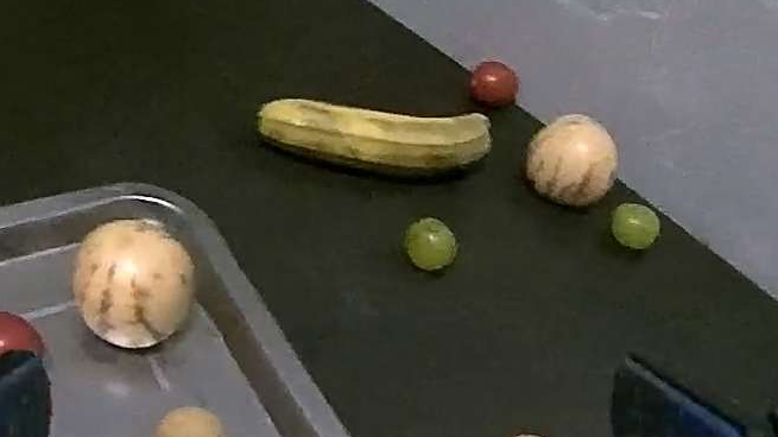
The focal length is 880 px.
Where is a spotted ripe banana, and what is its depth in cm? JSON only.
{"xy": [337, 134], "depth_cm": 45.9}
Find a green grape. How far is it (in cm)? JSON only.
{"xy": [430, 247], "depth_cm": 42.5}
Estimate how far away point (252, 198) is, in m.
0.45
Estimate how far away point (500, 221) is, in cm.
47.5
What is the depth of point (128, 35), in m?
0.54
